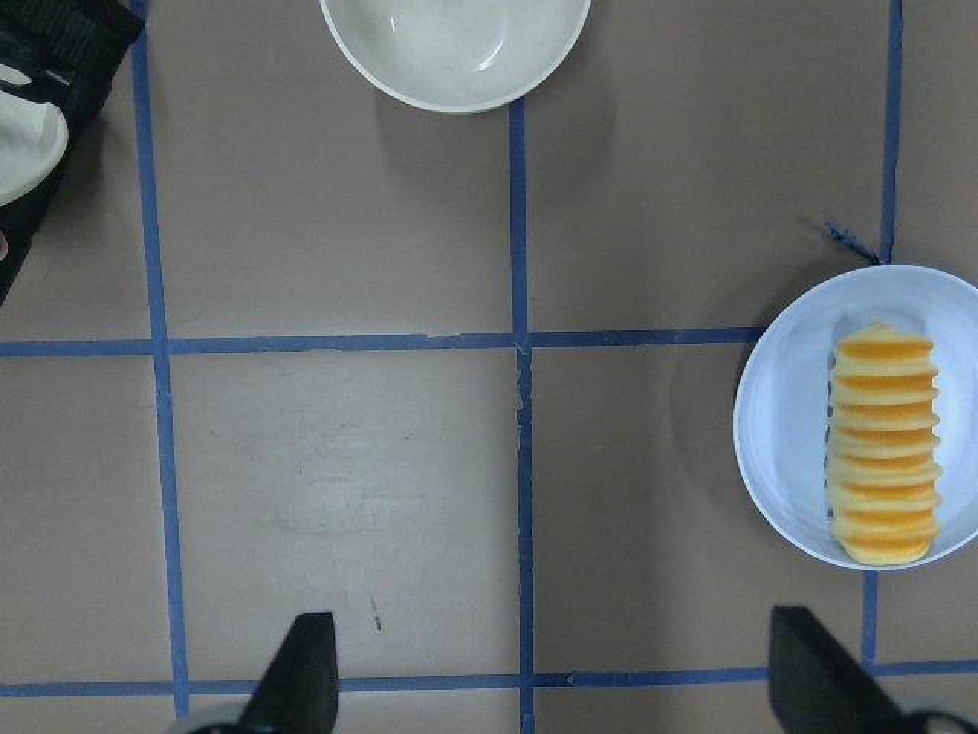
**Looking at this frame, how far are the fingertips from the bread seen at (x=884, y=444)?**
358 mm

